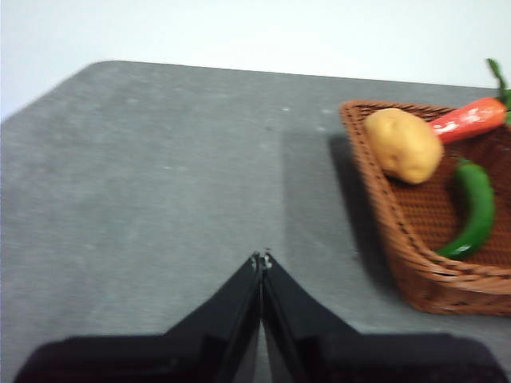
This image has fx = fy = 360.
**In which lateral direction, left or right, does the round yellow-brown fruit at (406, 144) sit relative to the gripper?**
Right.

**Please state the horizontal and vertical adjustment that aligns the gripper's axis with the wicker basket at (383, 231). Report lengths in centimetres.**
8.5 cm to the right, then 4.2 cm down.

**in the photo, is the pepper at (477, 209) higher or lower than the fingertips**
Higher.

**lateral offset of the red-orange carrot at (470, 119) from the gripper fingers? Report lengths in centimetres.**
23.4 cm to the right.

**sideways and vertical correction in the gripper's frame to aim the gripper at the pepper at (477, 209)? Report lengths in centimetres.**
18.7 cm to the right, then 5.4 cm down.

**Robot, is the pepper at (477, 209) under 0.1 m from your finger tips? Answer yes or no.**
No.

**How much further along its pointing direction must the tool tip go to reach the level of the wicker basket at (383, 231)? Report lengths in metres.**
Around 0.111 m.

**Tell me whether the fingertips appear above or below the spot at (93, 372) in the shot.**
Above.

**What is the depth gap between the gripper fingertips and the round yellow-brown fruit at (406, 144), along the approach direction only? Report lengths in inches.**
Around 9.3 in.

